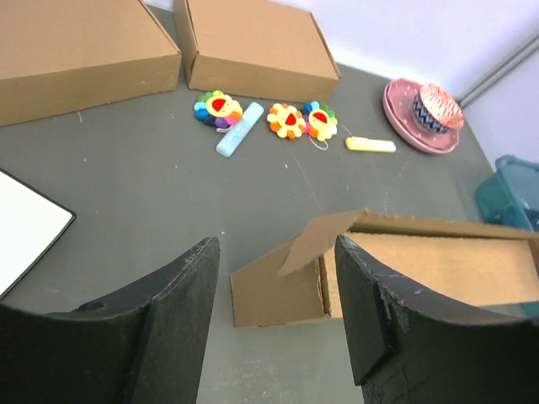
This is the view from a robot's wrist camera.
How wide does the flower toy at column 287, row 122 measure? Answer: In reality, the flower toy at column 287, row 122 is 6.5 cm wide.
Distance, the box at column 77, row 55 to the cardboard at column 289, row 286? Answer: The straight-line distance between the box at column 77, row 55 and the cardboard at column 289, row 286 is 35.2 cm.
